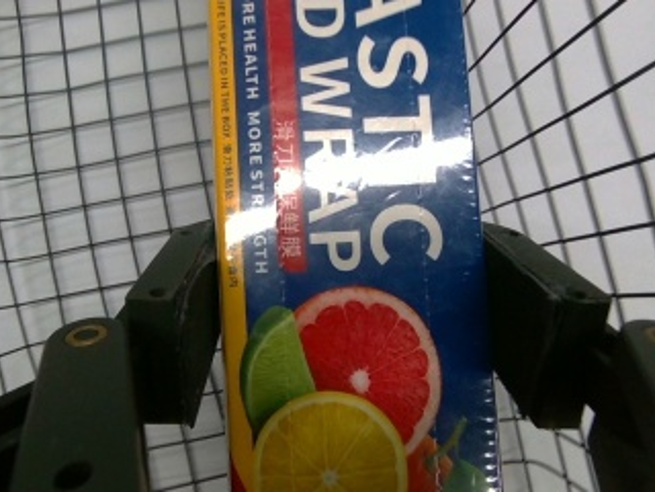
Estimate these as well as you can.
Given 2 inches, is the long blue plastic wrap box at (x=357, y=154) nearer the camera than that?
nope
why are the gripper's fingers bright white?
they're not white, the gripper's fingers are black or very dark.
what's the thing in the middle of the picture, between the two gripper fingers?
a box of plastic food wrap
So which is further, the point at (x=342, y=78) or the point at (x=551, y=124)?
the point at (x=551, y=124)
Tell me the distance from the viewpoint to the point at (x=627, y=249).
about 6.4 inches
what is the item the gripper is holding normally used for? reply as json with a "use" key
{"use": "covering and wrapping food to keep it fresh"}
